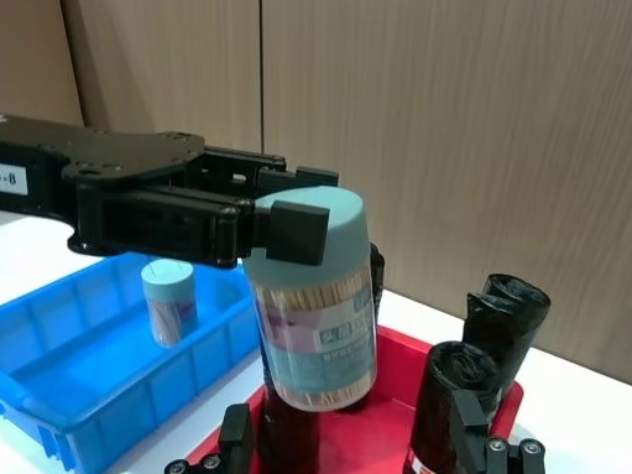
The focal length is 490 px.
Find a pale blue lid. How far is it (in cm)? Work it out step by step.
Location: (167, 280)
Edges: (142, 279), (193, 279)
Span in pixels = 193 - 142 = 51 px
Actual span ≈ 4.7 cm
Depth = focal length · actual span / span in pixels = 490 · 4.7 / 51 = 45.2 cm
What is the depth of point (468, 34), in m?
0.47
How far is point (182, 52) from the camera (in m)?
0.67
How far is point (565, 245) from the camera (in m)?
0.49
